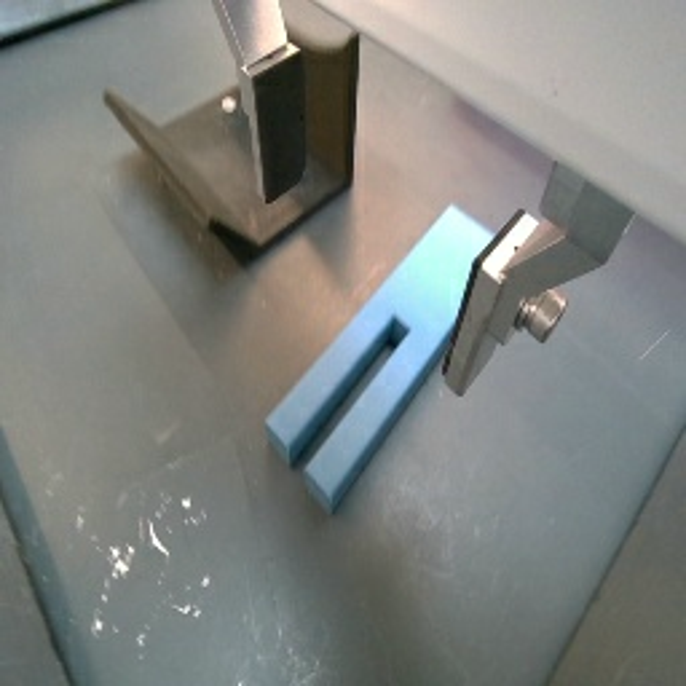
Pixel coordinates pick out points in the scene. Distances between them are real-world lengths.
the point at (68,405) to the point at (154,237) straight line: 9.2 centimeters
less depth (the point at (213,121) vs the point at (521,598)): the point at (521,598)
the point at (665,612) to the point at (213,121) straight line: 31.7 centimeters
